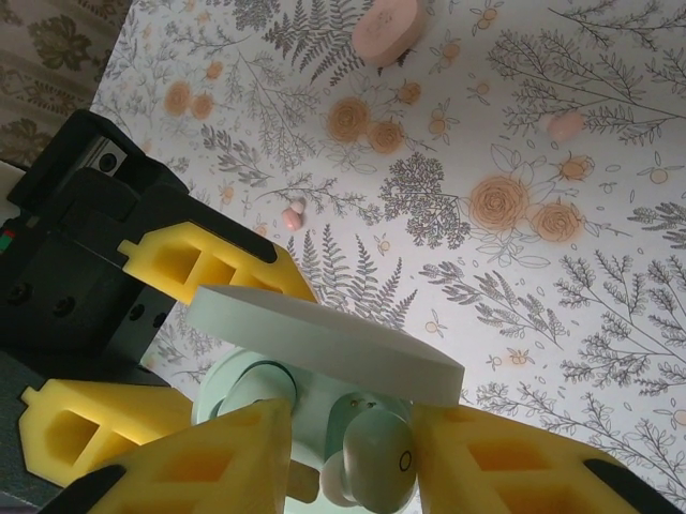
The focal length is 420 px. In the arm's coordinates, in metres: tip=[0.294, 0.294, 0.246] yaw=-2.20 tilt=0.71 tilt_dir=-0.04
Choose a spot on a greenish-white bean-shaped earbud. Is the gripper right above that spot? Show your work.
Greenish-white bean-shaped earbud: pixel (381, 471)
Where the gripper would land: (351, 416)
Gap right in the image ≈ 0.009 m
Gap up in the image ≈ -0.008 m
Image right, in the arm's axes = (cos(yaw), sin(yaw)) = (cos(-2.20), sin(-2.20)) = (-0.589, -0.808)
Image up, in the arm's axes = (-sin(yaw), cos(yaw)) = (0.808, -0.589)
Move = gap right * image right + gap up * image up = 0.009 * (-0.589, -0.808) + (-0.008) * (0.808, -0.589) = (-0.012, -0.003) m
Goal = tip + move = (0.294, 0.294) + (-0.012, -0.003) = (0.282, 0.291) m
Length of the move = sqrt((-0.012)^2 + (-0.003)^2) = 0.012 m
Lined up (within 0.02 m)? 0.012 < 0.02, so yes
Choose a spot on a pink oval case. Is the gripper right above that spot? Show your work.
Pink oval case: pixel (386, 27)
Where the gripper would land: (351, 416)
Gap right in the image ≈ -0.057 m (as if seen from straight overhead; perspective puts the point's pixel right of the landing spot)
Gap up in the image ≈ 0.244 m
Image right, in the arm's axes = (cos(yaw), sin(yaw)) = (cos(-2.20), sin(-2.20)) = (-0.589, -0.808)
Image up, in the arm's axes = (-sin(yaw), cos(yaw)) = (0.808, -0.589)
Move = gap right * image right + gap up * image up = -0.057 * (-0.589, -0.808) + 0.244 * (0.808, -0.589) = (0.231, -0.098) m
Goal = tip + move = (0.294, 0.294) + (0.231, -0.098) = (0.525, 0.196) m
Length of the move = sqrt(0.231^2 + (-0.098)^2) = 0.251 m
Lined up (within 0.02 m)? 0.251 >= 0.02, so no
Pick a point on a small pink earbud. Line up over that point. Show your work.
Small pink earbud: pixel (289, 218)
Where the gripper would land: (351, 416)
Gap right in the image ≈ -0.159 m
Gap up in the image ≈ 0.106 m
Image right, in the arm's axes = (cos(yaw), sin(yaw)) = (cos(-2.20), sin(-2.20)) = (-0.589, -0.808)
Image up, in the arm's axes = (-sin(yaw), cos(yaw)) = (0.808, -0.589)
Move = gap right * image right + gap up * image up = -0.159 * (-0.589, -0.808) + 0.106 * (0.808, -0.589) = (0.179, 0.066) m
Goal = tip + move = (0.294, 0.294) + (0.179, 0.066) = (0.473, 0.360) m
Length of the move = sqrt(0.179^2 + 0.066^2) = 0.191 m
Lined up before the move (within 0.02 m)? 0.191 >= 0.02, so no
